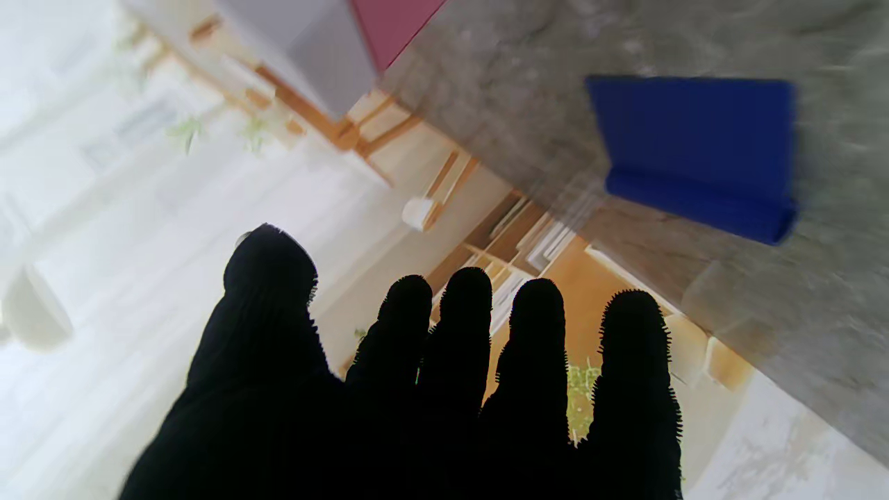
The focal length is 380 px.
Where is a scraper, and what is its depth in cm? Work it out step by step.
Location: (694, 150)
Edge pixels: (609, 157), (792, 163)
Size in pixels = sqrt((792 - 609)**2 + (163 - 157)**2) = 183 px
Actual size ~ 10.8 cm
Depth = focal length * actual size / size in pixels = 380 * 10.8 / 183 = 22.4 cm
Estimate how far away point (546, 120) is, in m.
0.33
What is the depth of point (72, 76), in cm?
64.5
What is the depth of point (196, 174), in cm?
55.6
